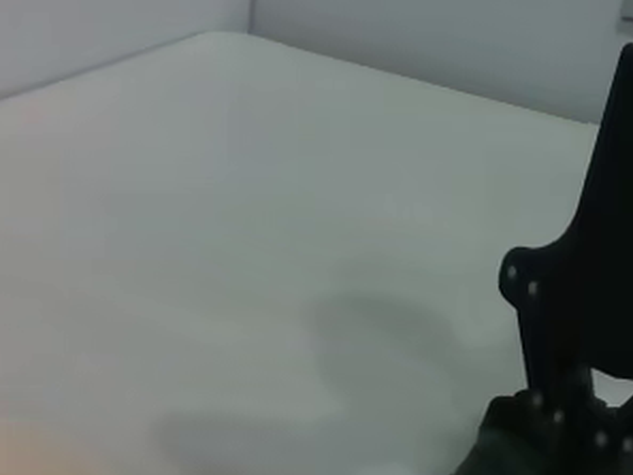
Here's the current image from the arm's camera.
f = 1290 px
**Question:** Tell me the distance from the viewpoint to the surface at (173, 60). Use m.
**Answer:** I'd estimate 0.879m.

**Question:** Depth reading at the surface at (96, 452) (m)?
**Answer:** The camera is 0.439m from the surface at (96, 452).

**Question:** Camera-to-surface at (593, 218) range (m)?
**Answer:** It's 0.374m away.

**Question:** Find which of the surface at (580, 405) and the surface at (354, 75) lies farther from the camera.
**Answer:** The farther one is the surface at (354, 75).

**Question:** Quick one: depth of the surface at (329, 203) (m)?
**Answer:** Roughly 0.685m from the viewpoint.

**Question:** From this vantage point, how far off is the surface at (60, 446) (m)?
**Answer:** Depth: 0.290m.

